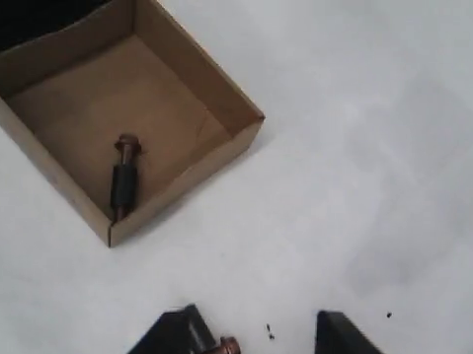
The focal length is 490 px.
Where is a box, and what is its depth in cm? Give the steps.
Position in the image: (184, 181)
Edges: (55, 33), (192, 188)
Size in pixels = sqrt((192 - 55)^2 + (188 - 33)^2) = 207 px
Real size ≈ 14.9 cm
Depth = focal length * real size / size in pixels = 490 * 14.9 / 207 = 35.3 cm
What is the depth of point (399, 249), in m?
0.421
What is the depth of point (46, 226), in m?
0.349
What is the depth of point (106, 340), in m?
0.334
